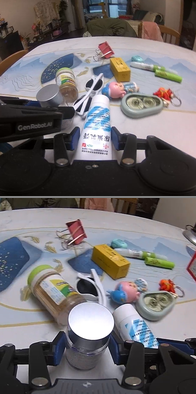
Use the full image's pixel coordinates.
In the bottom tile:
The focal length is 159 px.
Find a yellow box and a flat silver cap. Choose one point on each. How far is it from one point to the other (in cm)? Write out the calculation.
Yellow box: pixel (110, 261), depth ≈ 27.2 cm
Flat silver cap: pixel (91, 321), depth ≈ 12.1 cm
Difference across the image ≈ 9.0 cm
Depth difference = 27.2 − 12.1 = 15.1 cm
Distance = √(difference across the image² + depth difference²) = √(9.0² + 15.1²) = 17.6 cm
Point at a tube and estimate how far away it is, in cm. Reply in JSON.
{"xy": [133, 322], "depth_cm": 16.7}
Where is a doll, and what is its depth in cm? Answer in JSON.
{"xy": [127, 290], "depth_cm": 22.6}
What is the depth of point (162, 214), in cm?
102.5
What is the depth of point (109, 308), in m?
0.233
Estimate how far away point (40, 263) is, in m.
0.282
